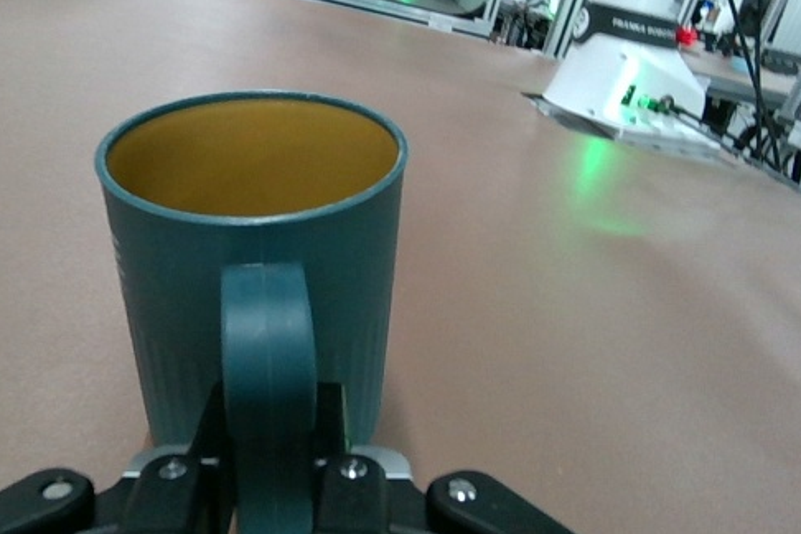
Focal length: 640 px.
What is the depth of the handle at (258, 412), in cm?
11.8
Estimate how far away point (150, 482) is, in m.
0.112
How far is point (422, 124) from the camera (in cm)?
64.6
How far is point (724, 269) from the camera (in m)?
0.443
